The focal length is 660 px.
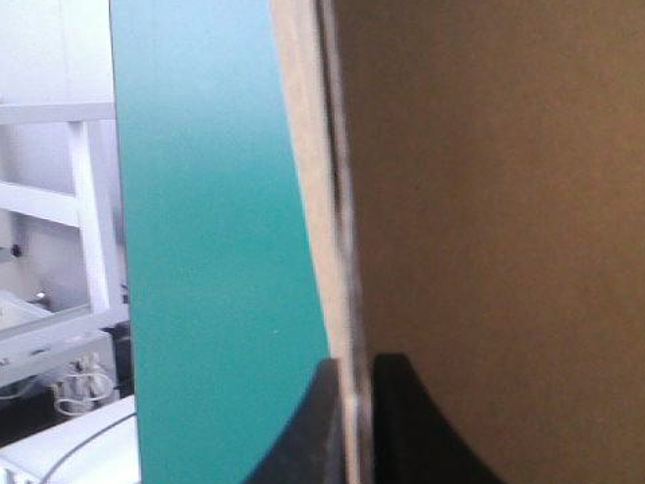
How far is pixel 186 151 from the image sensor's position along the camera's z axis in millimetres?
463

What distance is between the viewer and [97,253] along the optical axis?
9.763 feet

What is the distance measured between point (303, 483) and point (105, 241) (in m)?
3.06

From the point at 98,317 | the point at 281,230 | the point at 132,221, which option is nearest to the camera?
the point at 281,230

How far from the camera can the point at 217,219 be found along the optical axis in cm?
45.2

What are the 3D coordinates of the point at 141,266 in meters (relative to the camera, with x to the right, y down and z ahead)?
(-0.143, 0.020, 0.539)

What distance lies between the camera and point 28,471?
1.89m

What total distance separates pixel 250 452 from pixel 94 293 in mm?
2696

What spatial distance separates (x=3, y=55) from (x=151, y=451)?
306.3 cm

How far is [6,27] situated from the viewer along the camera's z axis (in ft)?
10.11

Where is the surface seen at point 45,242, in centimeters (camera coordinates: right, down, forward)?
(-136.3, 0.2, 338.4)

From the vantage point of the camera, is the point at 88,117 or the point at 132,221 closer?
the point at 132,221

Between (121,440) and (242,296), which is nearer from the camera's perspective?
(242,296)

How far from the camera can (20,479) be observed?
1.88 meters

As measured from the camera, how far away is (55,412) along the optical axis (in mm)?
3148

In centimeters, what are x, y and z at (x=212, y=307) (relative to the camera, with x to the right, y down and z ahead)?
(-7.7, 4.6, 47.5)

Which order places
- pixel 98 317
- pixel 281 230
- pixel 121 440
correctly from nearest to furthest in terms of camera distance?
pixel 281 230 < pixel 121 440 < pixel 98 317

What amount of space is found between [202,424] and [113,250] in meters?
2.64

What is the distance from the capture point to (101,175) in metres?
2.99

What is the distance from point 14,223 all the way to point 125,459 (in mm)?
2196

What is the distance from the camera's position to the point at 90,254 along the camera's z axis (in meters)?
3.00

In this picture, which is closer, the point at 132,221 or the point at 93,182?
the point at 132,221

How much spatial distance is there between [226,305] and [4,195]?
11.227ft
